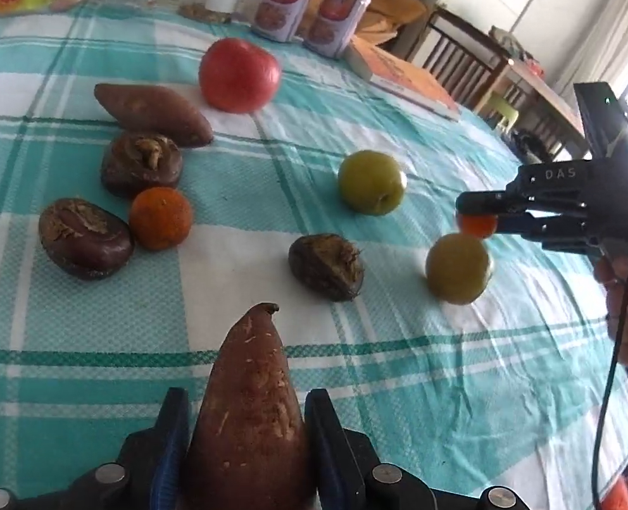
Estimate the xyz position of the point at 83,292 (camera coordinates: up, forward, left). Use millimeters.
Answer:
(-15, 151, 101)

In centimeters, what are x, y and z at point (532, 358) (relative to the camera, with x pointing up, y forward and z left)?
(-8.0, 28.9, -19.0)

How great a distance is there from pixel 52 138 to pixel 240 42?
163 millimetres

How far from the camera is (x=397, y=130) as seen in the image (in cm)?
45.1

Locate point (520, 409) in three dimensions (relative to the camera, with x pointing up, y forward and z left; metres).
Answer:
(-0.104, 0.239, -0.155)

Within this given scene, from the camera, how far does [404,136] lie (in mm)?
448

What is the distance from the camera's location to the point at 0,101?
20.2 cm

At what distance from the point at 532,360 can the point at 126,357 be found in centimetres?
30.5

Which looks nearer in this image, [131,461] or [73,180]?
[131,461]

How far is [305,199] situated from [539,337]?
0.25 m

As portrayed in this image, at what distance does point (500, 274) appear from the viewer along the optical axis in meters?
0.35

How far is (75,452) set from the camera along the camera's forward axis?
108 mm

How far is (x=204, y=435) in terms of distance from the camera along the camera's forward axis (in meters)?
0.09

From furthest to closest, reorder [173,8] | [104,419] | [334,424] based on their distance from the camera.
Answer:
1. [173,8]
2. [104,419]
3. [334,424]

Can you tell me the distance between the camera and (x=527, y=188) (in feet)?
0.71

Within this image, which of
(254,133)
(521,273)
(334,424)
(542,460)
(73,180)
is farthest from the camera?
(521,273)

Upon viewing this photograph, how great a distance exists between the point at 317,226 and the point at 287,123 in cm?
13.2

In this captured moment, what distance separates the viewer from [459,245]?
0.25 metres

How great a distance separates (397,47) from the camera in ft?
7.71

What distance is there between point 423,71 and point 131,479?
77.5 centimetres

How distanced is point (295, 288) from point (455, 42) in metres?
2.36

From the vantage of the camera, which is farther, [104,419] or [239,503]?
[104,419]

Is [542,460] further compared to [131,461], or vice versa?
[542,460]
